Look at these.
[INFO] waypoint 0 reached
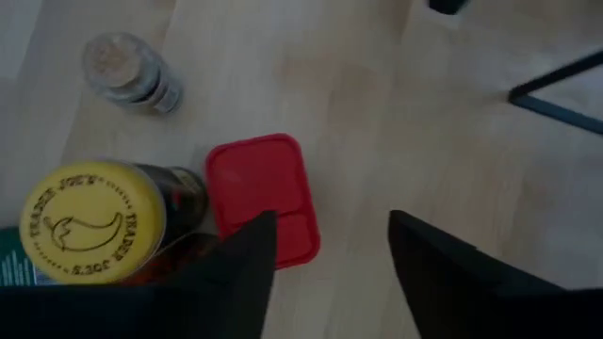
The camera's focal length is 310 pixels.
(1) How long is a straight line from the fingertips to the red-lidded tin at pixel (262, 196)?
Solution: roughly 50 mm
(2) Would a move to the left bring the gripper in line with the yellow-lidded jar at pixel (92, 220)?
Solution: yes
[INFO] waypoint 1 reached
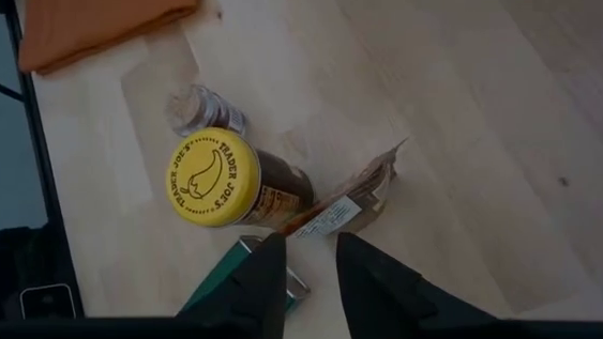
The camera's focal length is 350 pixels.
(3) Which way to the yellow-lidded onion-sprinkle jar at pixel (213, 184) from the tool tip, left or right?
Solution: left
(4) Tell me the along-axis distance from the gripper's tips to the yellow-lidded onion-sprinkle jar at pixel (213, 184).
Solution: roughly 56 mm
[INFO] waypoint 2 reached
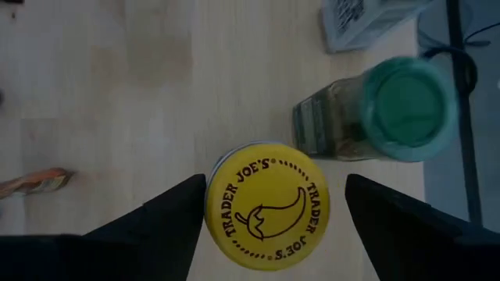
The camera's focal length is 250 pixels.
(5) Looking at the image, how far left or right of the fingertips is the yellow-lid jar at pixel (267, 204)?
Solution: left by 5 mm
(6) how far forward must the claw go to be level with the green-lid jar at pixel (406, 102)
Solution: roughly 11 mm
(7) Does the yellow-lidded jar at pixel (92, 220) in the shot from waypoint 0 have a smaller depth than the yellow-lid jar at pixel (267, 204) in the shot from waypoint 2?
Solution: no
